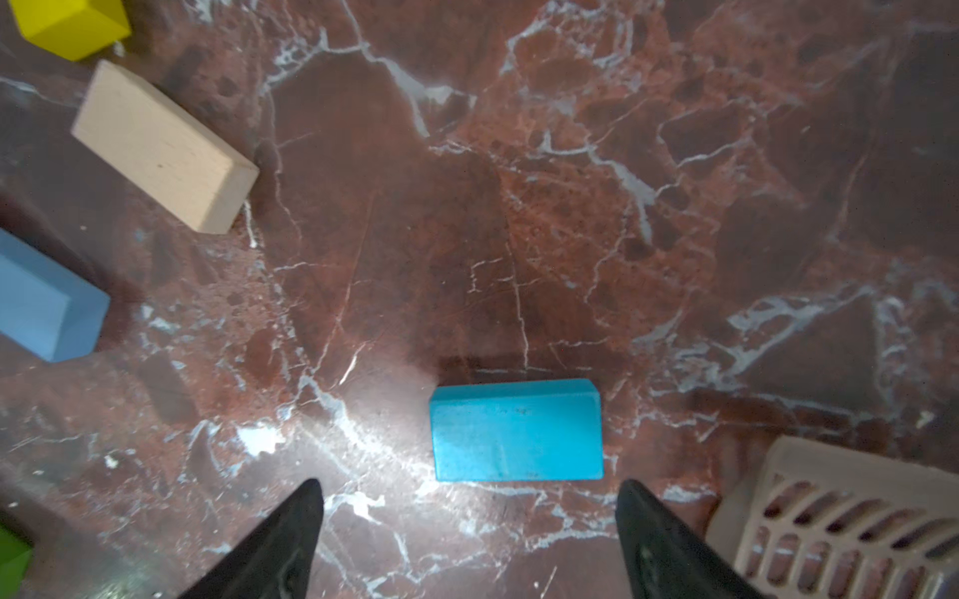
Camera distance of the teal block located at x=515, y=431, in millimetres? The teal block located at x=515, y=431 sits 121 millimetres from the camera.
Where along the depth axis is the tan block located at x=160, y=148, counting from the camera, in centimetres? The tan block located at x=160, y=148 is at a depth of 12.2 centimetres.
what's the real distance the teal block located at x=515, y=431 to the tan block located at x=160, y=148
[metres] The distance separating the teal block located at x=515, y=431 and the tan block located at x=160, y=148 is roughly 0.160 metres.
